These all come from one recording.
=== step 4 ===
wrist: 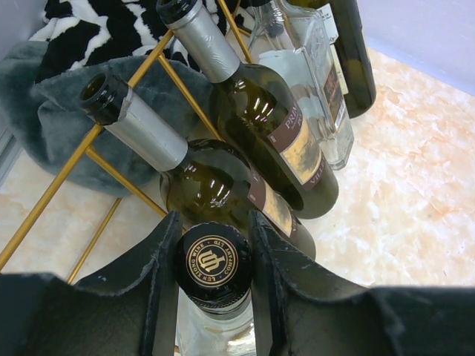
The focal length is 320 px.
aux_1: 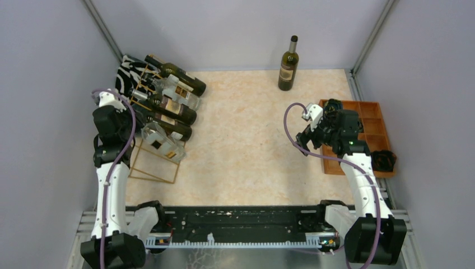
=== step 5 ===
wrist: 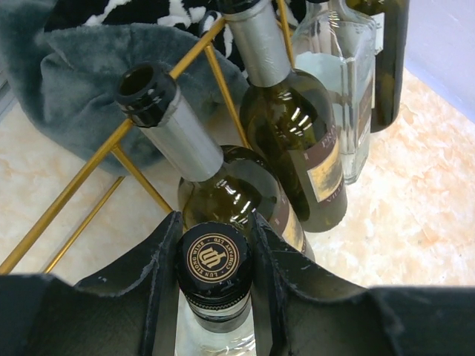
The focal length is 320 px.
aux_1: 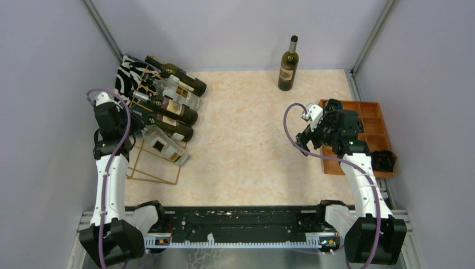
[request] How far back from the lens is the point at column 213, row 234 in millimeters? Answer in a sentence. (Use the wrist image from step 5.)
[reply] It's 116 mm away.
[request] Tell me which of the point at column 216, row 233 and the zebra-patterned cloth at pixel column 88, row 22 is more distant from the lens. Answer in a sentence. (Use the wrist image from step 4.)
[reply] The zebra-patterned cloth at pixel column 88, row 22 sits farther back.
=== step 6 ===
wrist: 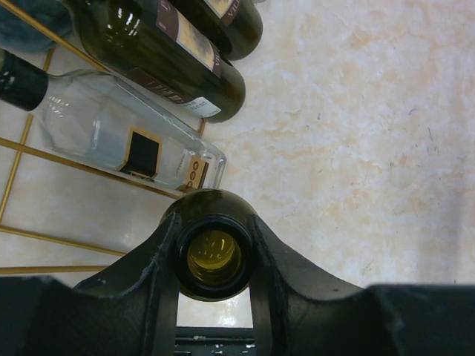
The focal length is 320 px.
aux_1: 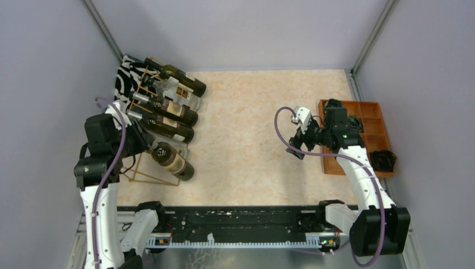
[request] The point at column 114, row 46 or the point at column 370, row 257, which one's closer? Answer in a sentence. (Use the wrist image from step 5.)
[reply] That's the point at column 114, row 46.
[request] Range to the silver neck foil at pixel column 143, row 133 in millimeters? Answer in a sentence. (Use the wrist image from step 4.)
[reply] It's about 190 mm away.
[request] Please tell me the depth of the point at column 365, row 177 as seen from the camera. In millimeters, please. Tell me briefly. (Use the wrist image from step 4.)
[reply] Roughly 482 mm.
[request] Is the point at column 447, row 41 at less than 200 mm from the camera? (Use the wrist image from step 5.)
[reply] No
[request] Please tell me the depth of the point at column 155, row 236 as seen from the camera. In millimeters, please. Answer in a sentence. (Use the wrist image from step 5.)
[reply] I'd estimate 108 mm.
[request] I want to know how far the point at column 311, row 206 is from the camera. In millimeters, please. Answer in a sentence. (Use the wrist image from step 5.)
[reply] The point at column 311, row 206 sits about 312 mm away.
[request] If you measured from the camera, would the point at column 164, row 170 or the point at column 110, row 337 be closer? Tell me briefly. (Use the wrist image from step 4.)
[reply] Closer: the point at column 110, row 337
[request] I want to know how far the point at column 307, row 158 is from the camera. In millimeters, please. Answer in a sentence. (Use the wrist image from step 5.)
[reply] The camera is 259 mm from the point at column 307, row 158.
